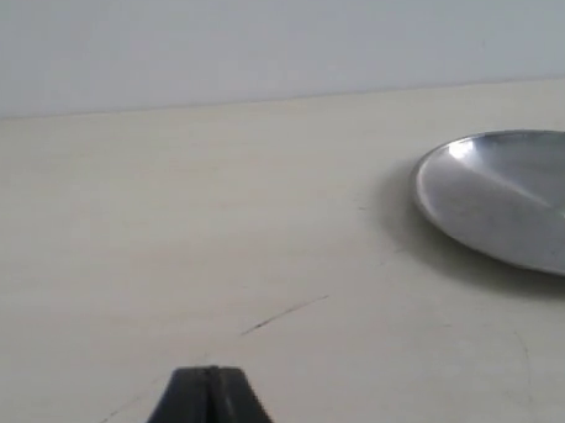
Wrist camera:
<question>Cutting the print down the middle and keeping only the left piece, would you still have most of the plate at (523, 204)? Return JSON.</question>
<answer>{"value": "no"}</answer>
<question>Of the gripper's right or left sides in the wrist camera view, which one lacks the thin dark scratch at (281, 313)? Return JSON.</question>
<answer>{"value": "left"}</answer>
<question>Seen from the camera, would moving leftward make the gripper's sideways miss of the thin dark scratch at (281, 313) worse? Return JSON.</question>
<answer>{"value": "yes"}</answer>
